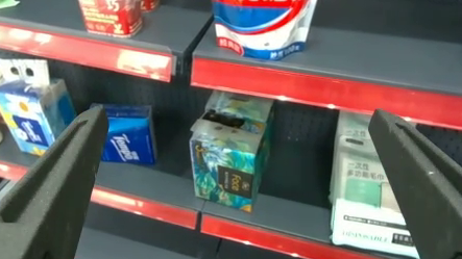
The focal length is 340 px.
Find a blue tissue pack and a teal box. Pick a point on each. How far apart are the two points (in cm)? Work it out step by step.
Blue tissue pack: at (130, 138), depth ≈ 76.0 cm
Teal box: at (35, 108), depth ≈ 70.9 cm
Gap across the image ≈ 19.7 cm
Depth gap = 76.0 - 70.9 = 5.1 cm
Total distance = √(gap across the image² + depth gap²) = √(19.7² + 5.1²) = 20.3 cm
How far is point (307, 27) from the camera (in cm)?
45.6
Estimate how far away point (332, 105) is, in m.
0.445
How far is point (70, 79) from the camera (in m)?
0.971
